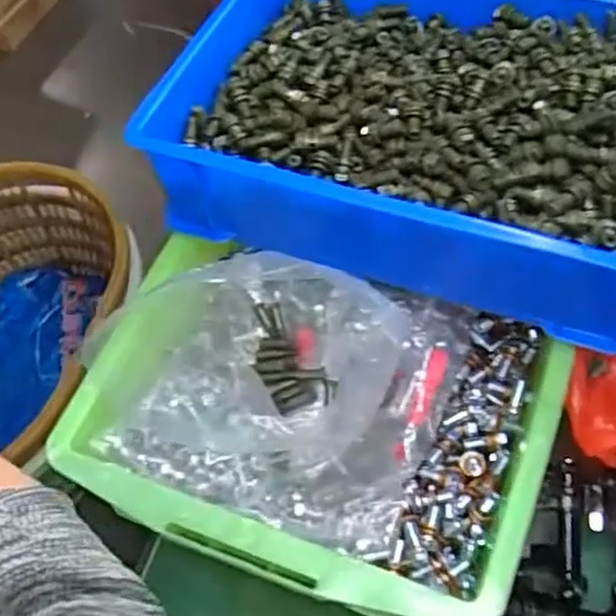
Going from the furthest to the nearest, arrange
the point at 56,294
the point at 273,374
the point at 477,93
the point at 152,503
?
1. the point at 56,294
2. the point at 273,374
3. the point at 477,93
4. the point at 152,503

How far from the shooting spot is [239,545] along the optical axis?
1.296 feet

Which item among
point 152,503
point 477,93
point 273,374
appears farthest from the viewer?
point 273,374

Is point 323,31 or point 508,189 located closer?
point 508,189

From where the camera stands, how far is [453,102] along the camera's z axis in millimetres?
459

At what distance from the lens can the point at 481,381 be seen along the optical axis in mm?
492

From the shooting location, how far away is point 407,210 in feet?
1.298

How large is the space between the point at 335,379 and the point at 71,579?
0.927 ft

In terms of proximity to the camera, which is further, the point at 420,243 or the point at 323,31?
the point at 323,31

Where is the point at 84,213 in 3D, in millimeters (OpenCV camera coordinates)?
(-416, -177, 1304)

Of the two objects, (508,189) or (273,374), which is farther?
(273,374)

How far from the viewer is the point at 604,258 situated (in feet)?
1.210

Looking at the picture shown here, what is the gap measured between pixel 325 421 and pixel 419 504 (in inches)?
3.31

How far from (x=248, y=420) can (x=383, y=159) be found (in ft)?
0.668

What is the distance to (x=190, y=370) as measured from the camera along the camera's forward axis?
514 millimetres

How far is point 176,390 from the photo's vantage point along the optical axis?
0.506 meters

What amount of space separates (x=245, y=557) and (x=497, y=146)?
0.294 metres

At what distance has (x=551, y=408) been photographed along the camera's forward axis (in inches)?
16.17

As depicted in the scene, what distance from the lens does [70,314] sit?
1438 millimetres

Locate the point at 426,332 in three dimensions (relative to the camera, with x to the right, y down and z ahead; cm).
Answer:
(9.1, 1.8, 51.5)

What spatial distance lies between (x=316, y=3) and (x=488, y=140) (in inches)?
8.16

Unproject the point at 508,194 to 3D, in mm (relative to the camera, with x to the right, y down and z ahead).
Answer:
(125, -71, 418)

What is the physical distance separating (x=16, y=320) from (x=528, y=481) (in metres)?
1.282
